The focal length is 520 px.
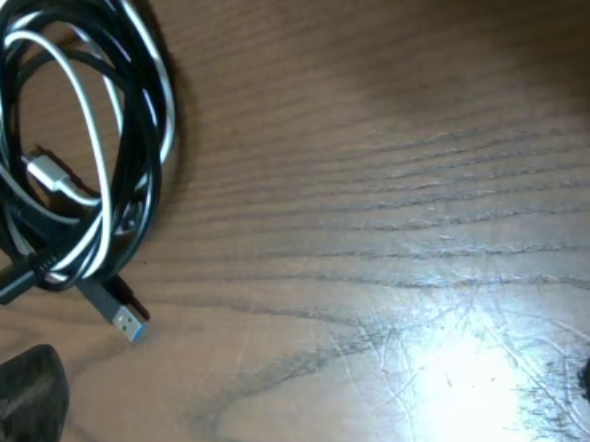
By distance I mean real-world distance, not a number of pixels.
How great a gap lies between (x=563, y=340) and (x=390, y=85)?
0.093 metres

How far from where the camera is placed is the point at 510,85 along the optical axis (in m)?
0.144

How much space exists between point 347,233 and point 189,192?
66 millimetres

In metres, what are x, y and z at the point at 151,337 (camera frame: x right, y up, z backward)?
(-0.063, -0.051, -0.232)

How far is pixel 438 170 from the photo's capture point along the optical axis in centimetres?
15.9

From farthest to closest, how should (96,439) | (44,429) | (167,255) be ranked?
(96,439)
(167,255)
(44,429)

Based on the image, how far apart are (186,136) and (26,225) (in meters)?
0.094

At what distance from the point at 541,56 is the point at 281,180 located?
91 millimetres

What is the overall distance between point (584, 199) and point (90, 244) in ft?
0.567

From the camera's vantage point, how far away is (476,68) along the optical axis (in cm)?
14.7

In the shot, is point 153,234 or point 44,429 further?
point 153,234

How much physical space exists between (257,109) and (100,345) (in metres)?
0.141

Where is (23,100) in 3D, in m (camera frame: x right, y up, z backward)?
(-0.122, 0.054, -0.235)

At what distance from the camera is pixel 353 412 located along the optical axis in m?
0.193

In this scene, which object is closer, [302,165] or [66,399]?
[66,399]

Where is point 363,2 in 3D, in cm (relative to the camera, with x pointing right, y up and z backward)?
(2.1, 6.8, -15.8)

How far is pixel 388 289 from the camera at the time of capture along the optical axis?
0.176m

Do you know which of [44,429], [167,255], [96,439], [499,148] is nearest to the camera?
[44,429]

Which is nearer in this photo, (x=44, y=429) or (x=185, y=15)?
(x=44, y=429)

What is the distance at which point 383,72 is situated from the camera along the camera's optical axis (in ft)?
0.524

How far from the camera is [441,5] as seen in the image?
0.485ft

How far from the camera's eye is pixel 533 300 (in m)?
0.155

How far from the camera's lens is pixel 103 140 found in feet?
0.716
